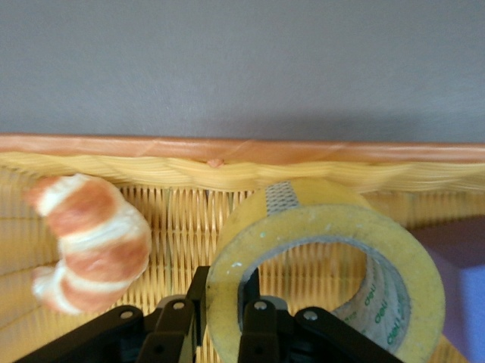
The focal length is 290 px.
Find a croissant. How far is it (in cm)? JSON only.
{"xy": [91, 242], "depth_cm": 17.6}
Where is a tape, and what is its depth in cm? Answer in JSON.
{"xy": [326, 249], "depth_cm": 22.4}
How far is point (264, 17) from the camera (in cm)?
19.6
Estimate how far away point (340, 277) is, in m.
0.227
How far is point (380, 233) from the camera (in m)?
0.124
